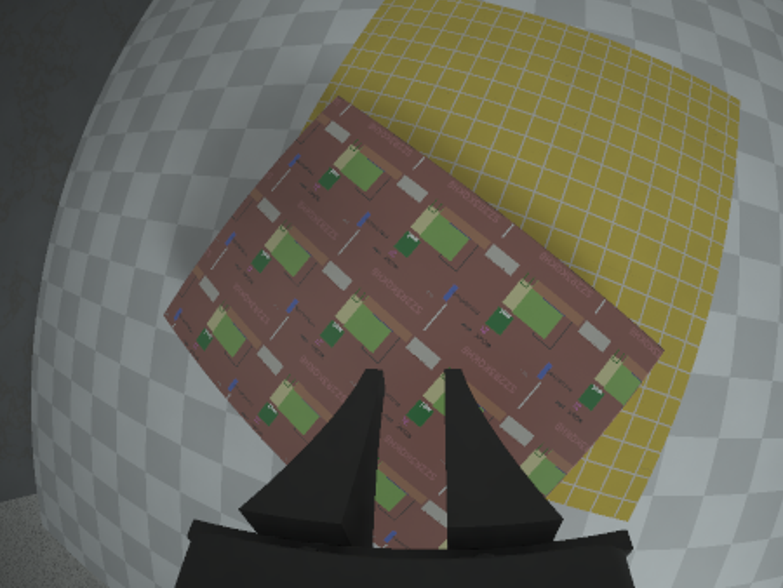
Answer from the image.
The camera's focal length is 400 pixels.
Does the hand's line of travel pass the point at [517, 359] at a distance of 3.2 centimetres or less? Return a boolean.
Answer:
false
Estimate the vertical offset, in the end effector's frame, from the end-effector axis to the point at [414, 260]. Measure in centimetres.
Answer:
up: 0.9 centimetres
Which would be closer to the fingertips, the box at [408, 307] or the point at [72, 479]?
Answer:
the box
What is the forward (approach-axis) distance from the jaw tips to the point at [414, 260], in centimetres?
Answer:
7.1 centimetres
